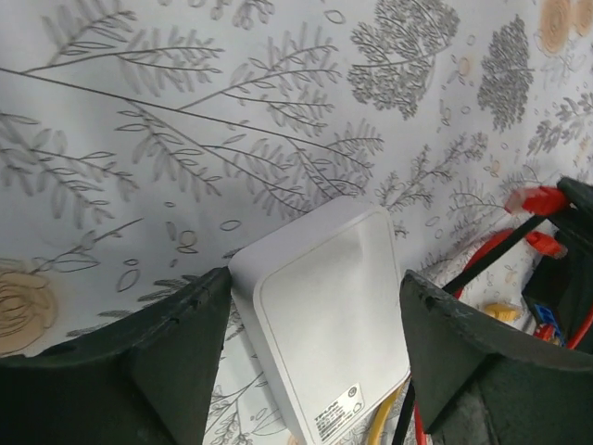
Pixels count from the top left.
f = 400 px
Q1. How far is the small white box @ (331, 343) from my fingertips in centimetres?
A1. 3.2

